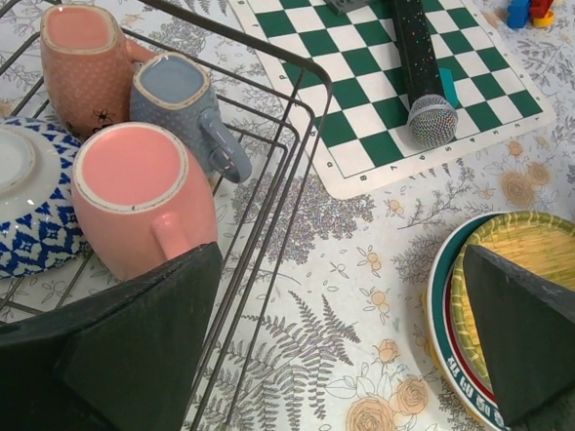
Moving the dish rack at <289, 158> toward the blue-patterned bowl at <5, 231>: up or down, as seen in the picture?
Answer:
down
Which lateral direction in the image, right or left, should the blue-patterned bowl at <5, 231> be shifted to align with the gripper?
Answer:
right
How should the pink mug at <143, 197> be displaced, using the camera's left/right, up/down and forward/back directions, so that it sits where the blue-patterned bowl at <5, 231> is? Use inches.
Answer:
4.0 to the left, then 0.8 down, then 1.3 forward
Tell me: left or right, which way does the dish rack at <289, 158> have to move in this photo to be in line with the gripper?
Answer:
right
